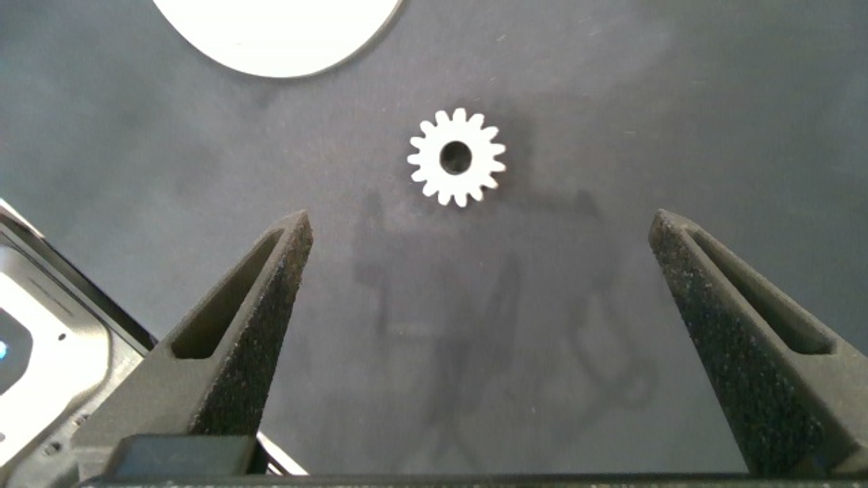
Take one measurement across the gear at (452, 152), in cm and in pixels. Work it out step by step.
Actual span ≈ 3.8 cm
Edge pixels: (428, 121), (482, 189)
Span in pixels = √((482 − 428)² + (189 − 121)²) = 87 px
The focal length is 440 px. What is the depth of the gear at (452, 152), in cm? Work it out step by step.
Depth = focal length × actual span ÷ span in pixels = 440 × 3.8 ÷ 87 = 19.2 cm
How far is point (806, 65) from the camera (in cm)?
19.1
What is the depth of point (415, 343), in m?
0.245
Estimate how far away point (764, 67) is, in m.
0.192
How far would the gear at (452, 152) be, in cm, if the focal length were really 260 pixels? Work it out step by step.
Depth = focal length × actual span ÷ span in pixels = 260 × 3.8 ÷ 87 = 11.4 cm
